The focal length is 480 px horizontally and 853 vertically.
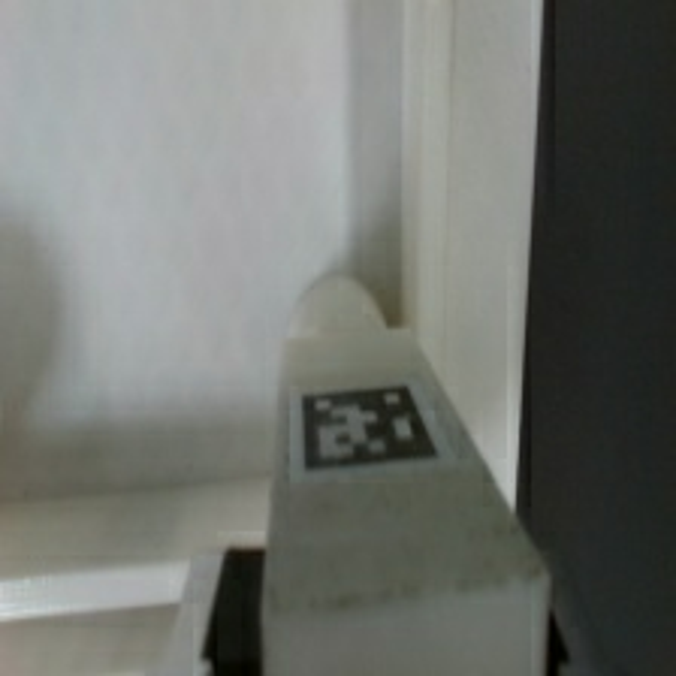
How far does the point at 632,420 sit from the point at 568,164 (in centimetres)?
5.6

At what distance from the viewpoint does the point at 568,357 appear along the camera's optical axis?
0.155 meters

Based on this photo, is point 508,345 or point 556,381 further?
point 556,381

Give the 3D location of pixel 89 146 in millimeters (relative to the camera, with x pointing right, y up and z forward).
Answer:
(-69, 28, 130)

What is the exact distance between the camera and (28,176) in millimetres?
129

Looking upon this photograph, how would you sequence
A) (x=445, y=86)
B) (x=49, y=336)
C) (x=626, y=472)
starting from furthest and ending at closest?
(x=626, y=472) → (x=49, y=336) → (x=445, y=86)

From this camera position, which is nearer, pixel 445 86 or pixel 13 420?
pixel 445 86

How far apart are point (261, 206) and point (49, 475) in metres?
0.078

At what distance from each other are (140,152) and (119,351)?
3.3cm

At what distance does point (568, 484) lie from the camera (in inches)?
6.39

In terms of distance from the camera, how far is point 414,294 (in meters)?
0.124

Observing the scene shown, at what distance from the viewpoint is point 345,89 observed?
134 mm

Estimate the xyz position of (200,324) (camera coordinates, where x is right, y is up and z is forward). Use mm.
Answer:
(-42, 1, 140)

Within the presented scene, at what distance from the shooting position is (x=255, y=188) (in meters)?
0.136

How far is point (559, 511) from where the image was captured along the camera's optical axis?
0.164 m

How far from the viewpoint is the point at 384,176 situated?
139 millimetres

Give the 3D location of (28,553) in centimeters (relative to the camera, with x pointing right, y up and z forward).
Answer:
(-8.8, -3.5, 13.3)

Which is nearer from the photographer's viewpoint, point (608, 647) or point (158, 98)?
point (158, 98)

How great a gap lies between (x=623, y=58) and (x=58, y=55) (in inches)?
6.22

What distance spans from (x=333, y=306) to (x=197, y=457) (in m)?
0.050

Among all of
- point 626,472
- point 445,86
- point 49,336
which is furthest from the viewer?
point 626,472

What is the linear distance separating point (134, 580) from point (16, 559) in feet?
0.115

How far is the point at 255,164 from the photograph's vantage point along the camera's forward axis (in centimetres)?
13.5
